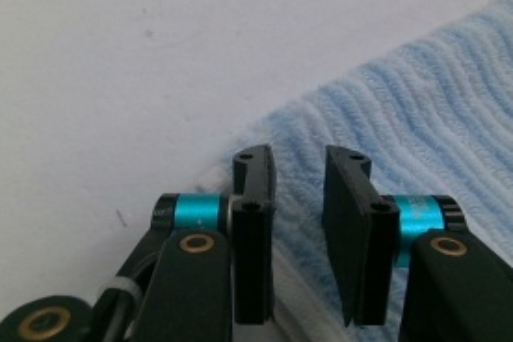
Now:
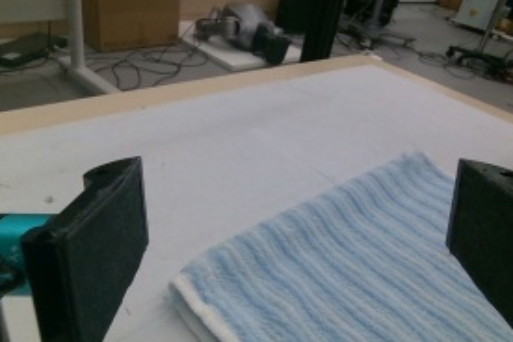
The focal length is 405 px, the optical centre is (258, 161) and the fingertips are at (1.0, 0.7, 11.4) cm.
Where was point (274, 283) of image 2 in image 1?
[393, 187]
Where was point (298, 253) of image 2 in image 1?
[435, 129]
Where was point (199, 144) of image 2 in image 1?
out of view
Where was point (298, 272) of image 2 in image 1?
[436, 166]
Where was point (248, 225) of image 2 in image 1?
[346, 67]
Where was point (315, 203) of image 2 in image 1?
[469, 31]
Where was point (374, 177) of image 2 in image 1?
out of view
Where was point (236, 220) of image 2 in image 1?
[322, 51]
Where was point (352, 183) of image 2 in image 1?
out of view
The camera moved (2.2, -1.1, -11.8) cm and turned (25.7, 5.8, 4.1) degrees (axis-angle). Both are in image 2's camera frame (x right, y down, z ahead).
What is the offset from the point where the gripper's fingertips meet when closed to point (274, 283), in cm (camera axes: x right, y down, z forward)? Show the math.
Match in image 1: (393, 187)
Lens distortion: small
Corrected for the turn = (393, 187) rotated by (-25.7, -5.8, -4.1) degrees = (372, 375)
Disparity in x = 372 - 274 = 98 px
Pixels from centre = 372 - 258 = 114 px
Depth = (focal length * move right - pixels from centre * move ahead) / disparity = (405 * 2.2 - 114 * (-11.8)) / 98 = (891 - (-1345.2)) / 98 = 2236.2 / 98 = 22.8 cm
Right of the camera = (x - centre x) * depth / focal length = (274 - 258) * 22.8 / 405 = 0.9 cm
Down from the camera = (y - centre y) * depth / focal length = (283 - 161) * 22.8 / 405 = 6.9 cm
From the fingertips = (right, down, depth) - fingertips = (0.9, 6.9, 22.8) - (1.0, 0.7, 11.4) = (-0.1, 6.2, 11.4) cm
Is that point where the fingertips would close? no
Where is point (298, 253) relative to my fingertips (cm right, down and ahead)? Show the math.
Match in image 1: (435, 129)
Lens distortion: small
Corrected for the turn = (435, 129) rotated by (-25.7, -5.8, -4.1) degrees = (400, 303)
Disparity in x = 400 - 298 = 102 px
Pixels from centre = 400 - 258 = 142 px
Depth = (focal length * move right - pixels from centre * move ahead) / disparity = (405 * 2.2 - 142 * (-11.8)) / 102 = (891 - (-1675.6)) / 102 = 2566.6 / 102 = 25.2 cm
Right of the camera = (x - centre x) * depth / focal length = (298 - 258) * 25.2 / 405 = 2.5 cm
Down from the camera = (y - centre y) * depth / focal length = (253 - 161) * 25.2 / 405 = 5.7 cm
From the fingertips = (right, down, depth) - fingertips = (2.5, 5.7, 25.2) - (1.0, 0.7, 11.4) = (1.5, 5.0, 13.8) cm
Is that point where the fingertips would close? no
